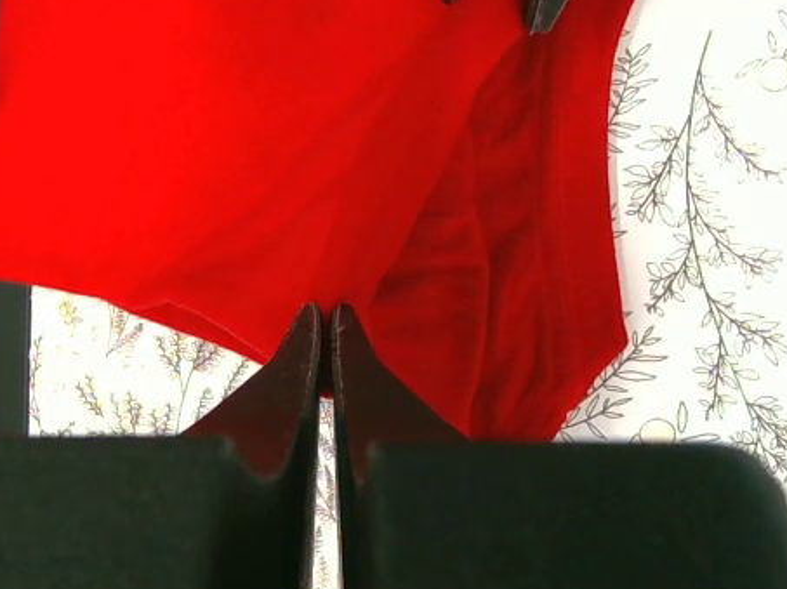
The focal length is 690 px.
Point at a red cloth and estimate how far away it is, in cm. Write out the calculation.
Position in the image: (251, 125)
Edge pixels: (0, 2), (605, 123)
Span in pixels = √((605 − 0)² + (123 − 2)²) = 617 px
Physical span ≈ 20.1 cm
Depth = focal length × physical span ÷ span in pixels = 690 × 20.1 ÷ 617 = 22.5 cm
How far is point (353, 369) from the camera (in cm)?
10.5
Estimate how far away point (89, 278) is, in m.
0.238
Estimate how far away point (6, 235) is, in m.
0.242
